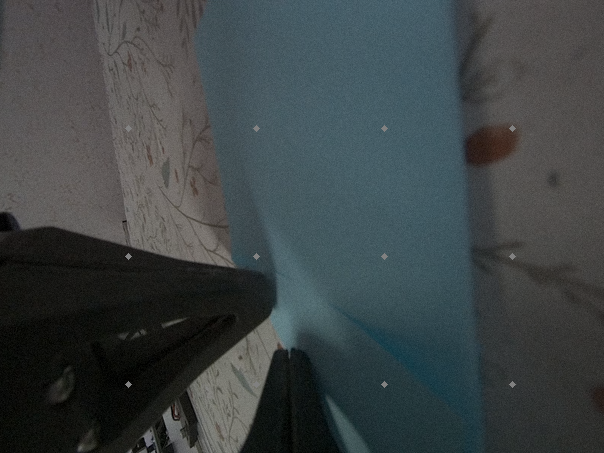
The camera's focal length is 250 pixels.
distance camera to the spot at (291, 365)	0.084 metres
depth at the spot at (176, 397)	0.087 metres
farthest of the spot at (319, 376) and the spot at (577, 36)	The spot at (319, 376)
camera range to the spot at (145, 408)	0.080 metres
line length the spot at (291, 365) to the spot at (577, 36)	0.091 metres
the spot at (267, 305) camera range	0.100 metres
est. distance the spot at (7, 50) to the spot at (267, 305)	0.513 metres
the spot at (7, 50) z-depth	0.321 metres
